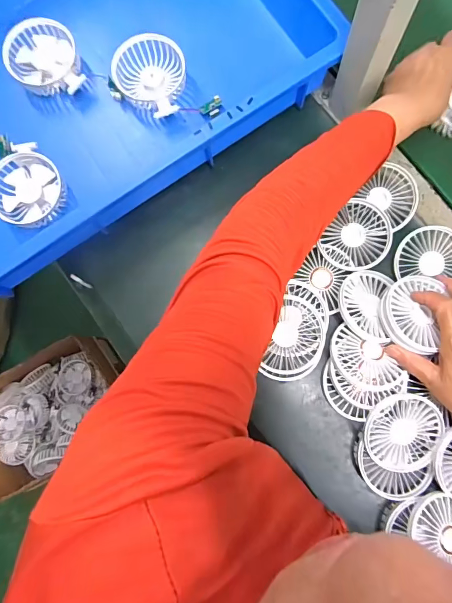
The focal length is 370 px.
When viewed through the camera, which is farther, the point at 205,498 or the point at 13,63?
the point at 13,63

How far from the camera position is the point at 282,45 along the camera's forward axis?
482mm

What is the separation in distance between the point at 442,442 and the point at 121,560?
14.91 inches

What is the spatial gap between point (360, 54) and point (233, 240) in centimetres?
25.5

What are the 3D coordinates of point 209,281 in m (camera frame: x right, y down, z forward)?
(-0.012, -0.014, 0.264)

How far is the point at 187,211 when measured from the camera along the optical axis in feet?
1.62

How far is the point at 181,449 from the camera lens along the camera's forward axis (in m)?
0.17

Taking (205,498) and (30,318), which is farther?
(30,318)

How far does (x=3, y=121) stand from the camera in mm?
503

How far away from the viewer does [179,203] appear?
0.49m

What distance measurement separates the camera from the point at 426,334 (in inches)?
15.64

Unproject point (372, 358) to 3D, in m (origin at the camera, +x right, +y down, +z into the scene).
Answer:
(0.166, 0.065, 0.413)

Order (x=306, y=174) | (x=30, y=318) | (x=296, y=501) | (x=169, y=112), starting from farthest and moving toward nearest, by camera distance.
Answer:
(x=30, y=318)
(x=169, y=112)
(x=306, y=174)
(x=296, y=501)

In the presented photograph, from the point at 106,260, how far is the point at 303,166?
0.909 ft

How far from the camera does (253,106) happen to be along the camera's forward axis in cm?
40.9

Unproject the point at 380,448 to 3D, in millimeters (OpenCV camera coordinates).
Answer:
(175, 166, 410)

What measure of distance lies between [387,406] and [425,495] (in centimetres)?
10.5

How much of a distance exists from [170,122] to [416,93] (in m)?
0.29

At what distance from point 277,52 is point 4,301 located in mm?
986

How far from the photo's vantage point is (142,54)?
0.48m

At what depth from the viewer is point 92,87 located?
0.50m

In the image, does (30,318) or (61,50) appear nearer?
(61,50)

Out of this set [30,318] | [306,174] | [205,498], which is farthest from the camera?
[30,318]
